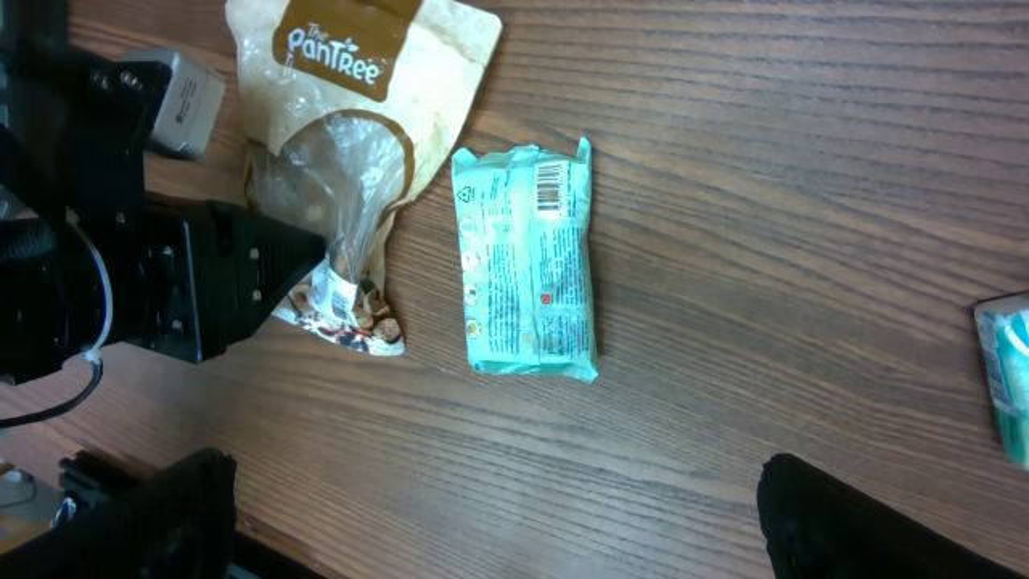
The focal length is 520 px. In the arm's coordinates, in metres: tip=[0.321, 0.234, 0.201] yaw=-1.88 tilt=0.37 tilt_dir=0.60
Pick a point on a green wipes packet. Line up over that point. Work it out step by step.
Green wipes packet: at (520, 187)
Spot straight below the gripper: (619, 277)
Gap right in the image ≈ -0.052 m
Gap up in the image ≈ 0.048 m
Image right, in the arm's axes = (cos(yaw), sin(yaw)) = (cos(-1.88), sin(-1.88)) = (-0.304, -0.953)
Image up, in the arm's axes = (-sin(yaw), cos(yaw)) = (0.953, -0.304)
Move = gap right × image right + gap up × image up = -0.052 × (-0.304, -0.953) + 0.048 × (0.953, -0.304) = (0.062, 0.035) m
New position = tip + move = (0.321, 0.234) + (0.062, 0.035) = (0.383, 0.269) m
Distance to move = √(0.062² + 0.035²) = 0.071 m
Lined up before moving (within 0.02 m)? 0.071 ≥ 0.02, so no
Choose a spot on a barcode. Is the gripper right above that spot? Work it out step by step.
Barcode: at (549, 171)
Spot straight below the gripper: (619, 277)
Gap right in the image ≈ -0.037 m
Gap up in the image ≈ 0.057 m
Image right, in the arm's axes = (cos(yaw), sin(yaw)) = (cos(-1.88), sin(-1.88)) = (-0.304, -0.953)
Image up, in the arm's axes = (-sin(yaw), cos(yaw)) = (0.953, -0.304)
Move = gap right × image right + gap up × image up = -0.037 × (-0.304, -0.953) + 0.057 × (0.953, -0.304) = (0.066, 0.018) m
New position = tip + move = (0.321, 0.234) + (0.066, 0.018) = (0.387, 0.252) m
Distance to move = √(0.066² + 0.018²) = 0.068 m
Lined up (within 0.02 m)? 0.068 ≥ 0.02, so no
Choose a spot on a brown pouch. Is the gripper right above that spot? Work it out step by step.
Brown pouch: at (362, 69)
Spot straight below the gripper: (619, 277)
Gap right in the image ≈ -0.144 m
Gap up in the image ≈ 0.112 m
Image right, in the arm's axes = (cos(yaw), sin(yaw)) = (cos(-1.88), sin(-1.88)) = (-0.304, -0.953)
Image up, in the arm's axes = (-sin(yaw), cos(yaw)) = (0.953, -0.304)
Move = gap right × image right + gap up × image up = -0.144 × (-0.304, -0.953) + 0.112 × (0.953, -0.304) = (0.151, 0.103) m
New position = tip + move = (0.321, 0.234) + (0.151, 0.103) = (0.472, 0.337) m
Distance to move = √(0.151² + 0.103²) = 0.183 m
Lined up (within 0.02 m)? 0.183 ≥ 0.02, so no
